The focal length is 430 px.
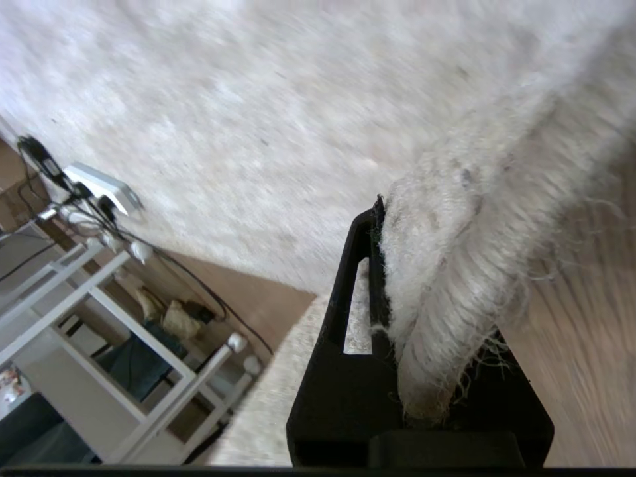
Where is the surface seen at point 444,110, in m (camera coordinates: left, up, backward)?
(-0.082, 0.082, -0.272)

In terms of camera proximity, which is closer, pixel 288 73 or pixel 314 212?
pixel 288 73

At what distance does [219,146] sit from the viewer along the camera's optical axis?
20.05 inches

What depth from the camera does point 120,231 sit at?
1205 millimetres

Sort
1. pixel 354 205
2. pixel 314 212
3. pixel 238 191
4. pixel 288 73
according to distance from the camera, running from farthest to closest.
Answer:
pixel 238 191 → pixel 314 212 → pixel 354 205 → pixel 288 73

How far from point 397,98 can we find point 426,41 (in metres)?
0.048

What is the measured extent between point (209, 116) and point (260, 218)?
0.149 meters

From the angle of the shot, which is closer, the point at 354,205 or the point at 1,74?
the point at 354,205

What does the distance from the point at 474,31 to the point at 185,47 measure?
0.291 m

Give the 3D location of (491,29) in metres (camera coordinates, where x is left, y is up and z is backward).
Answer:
(-0.092, 0.110, -0.220)

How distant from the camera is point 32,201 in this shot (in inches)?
57.83

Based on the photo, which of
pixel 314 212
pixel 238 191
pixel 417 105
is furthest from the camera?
pixel 238 191

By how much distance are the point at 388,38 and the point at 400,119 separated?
0.184 ft

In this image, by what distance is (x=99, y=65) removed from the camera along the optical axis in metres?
0.575

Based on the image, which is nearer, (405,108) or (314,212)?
(405,108)

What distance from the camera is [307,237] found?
517mm

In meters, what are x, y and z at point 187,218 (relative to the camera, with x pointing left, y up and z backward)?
(0.226, 0.034, -0.781)

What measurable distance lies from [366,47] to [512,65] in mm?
96

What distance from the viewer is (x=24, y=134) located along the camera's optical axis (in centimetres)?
119.8

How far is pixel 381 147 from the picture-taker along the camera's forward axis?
332 millimetres

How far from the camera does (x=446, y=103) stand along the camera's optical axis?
0.877 ft

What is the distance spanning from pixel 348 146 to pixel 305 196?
11.1cm

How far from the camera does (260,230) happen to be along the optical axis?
0.601 meters
